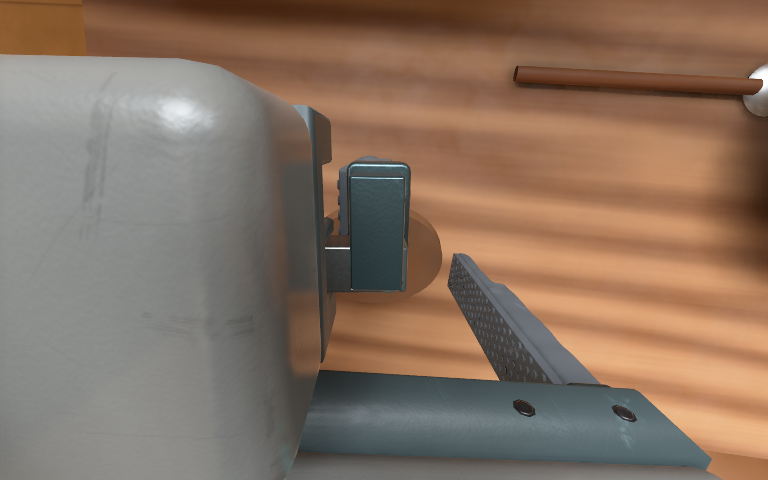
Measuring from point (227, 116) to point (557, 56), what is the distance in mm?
313

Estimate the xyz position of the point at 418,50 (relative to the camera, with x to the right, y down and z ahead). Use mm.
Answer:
(29, -160, 267)

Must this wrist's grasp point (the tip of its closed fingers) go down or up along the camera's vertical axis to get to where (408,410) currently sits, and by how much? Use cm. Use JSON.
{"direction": "down", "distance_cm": 2.1}

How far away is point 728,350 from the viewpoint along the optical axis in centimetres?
29.0

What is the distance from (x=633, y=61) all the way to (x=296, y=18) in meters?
0.28

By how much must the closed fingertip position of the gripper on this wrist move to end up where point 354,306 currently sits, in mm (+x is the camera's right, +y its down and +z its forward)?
(-22, 52, 110)

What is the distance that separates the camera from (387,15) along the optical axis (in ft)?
0.87

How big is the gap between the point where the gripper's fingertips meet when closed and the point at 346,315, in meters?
0.13

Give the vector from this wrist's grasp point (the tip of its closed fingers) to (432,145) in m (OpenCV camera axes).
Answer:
(0.051, -0.099, 0.073)

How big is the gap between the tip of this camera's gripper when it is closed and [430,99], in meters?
0.16

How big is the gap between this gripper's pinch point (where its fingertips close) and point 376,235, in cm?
14.5

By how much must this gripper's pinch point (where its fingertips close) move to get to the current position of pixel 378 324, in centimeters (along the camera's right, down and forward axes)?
(0.2, 7.1, 11.2)

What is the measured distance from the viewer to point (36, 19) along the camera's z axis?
3.318 ft

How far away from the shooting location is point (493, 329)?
0.14 meters

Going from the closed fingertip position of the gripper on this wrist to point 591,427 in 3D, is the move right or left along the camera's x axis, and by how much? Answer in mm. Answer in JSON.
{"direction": "right", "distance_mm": 52}

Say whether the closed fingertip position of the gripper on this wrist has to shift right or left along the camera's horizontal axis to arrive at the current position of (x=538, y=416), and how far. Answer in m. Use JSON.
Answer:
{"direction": "right", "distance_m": 0.041}

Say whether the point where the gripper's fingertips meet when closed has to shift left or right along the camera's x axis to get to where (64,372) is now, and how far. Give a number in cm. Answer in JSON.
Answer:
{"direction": "left", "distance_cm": 2.0}

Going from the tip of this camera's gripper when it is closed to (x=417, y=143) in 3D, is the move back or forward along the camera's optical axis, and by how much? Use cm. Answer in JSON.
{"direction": "forward", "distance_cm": 7.4}

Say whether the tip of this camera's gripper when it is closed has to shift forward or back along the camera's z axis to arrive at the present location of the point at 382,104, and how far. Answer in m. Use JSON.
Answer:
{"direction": "forward", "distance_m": 0.071}

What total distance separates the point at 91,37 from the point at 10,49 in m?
1.29
